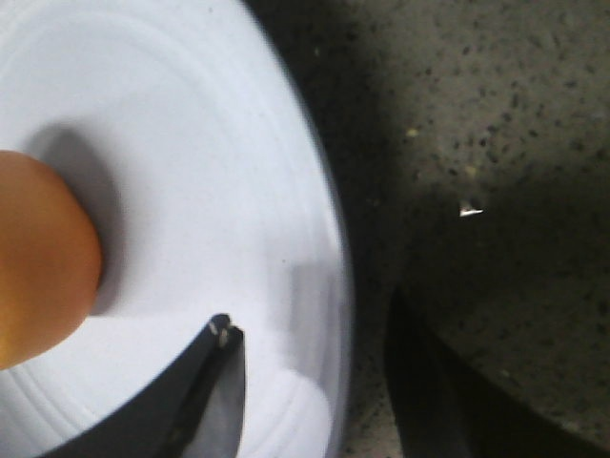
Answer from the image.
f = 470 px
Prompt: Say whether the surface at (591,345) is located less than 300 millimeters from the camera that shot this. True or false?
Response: true

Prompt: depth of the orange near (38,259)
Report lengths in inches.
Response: Depth: 5.7 inches.

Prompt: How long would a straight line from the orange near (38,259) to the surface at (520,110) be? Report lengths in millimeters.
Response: Around 140 millimeters, point to point.

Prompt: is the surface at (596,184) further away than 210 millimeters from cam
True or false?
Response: false

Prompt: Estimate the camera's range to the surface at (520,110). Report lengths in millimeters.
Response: I'd say 109 millimeters.

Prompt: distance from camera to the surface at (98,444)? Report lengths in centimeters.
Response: It's roughly 6.5 centimeters from the lens.

